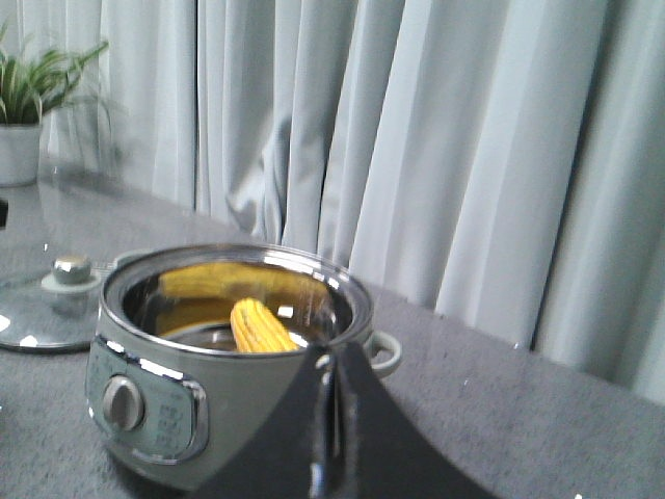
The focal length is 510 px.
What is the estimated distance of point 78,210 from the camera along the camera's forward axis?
104.4 cm

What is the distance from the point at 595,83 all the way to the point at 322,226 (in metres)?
0.496

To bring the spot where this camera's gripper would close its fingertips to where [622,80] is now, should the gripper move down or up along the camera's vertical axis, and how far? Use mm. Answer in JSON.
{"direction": "up", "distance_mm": 221}

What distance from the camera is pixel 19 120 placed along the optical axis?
1.136m

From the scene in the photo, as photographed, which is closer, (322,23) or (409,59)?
(409,59)

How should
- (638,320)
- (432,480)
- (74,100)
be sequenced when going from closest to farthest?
(432,480) < (638,320) < (74,100)

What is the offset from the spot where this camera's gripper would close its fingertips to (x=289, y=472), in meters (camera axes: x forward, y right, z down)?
(-0.049, -0.007, -0.001)

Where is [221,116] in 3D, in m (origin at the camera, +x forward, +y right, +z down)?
(1.021, -0.229, -0.244)

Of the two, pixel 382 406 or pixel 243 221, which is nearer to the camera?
pixel 382 406

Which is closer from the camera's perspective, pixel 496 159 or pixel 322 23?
pixel 496 159

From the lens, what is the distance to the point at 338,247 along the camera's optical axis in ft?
3.013

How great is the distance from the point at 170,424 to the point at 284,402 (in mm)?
315

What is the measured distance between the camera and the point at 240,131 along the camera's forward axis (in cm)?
102.0

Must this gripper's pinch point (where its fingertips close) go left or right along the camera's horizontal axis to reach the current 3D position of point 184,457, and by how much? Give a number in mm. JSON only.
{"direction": "left", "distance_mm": 109}

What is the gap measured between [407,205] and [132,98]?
781 mm

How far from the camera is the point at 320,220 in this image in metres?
0.953

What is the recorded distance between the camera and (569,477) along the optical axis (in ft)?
1.567

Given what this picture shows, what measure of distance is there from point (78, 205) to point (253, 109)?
422 mm

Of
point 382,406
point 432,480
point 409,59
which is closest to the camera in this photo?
point 432,480

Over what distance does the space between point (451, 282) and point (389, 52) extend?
1.221 ft

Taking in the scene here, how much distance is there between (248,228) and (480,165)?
0.519 metres

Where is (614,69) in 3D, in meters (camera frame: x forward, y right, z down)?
(0.624, 0.338, -0.206)

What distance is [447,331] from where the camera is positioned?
738 millimetres

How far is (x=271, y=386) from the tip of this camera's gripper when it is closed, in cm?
25.5

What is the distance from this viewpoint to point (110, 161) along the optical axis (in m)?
1.325

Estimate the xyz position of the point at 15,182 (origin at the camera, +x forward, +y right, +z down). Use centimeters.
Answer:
(115.3, -72.2, -12.6)

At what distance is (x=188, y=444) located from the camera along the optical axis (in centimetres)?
36.3
